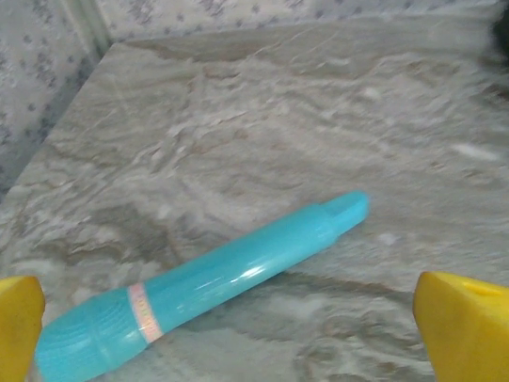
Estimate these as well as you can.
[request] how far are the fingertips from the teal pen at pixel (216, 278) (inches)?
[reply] Around 5.7 inches.
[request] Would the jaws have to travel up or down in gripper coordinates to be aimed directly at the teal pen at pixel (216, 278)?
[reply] Down.
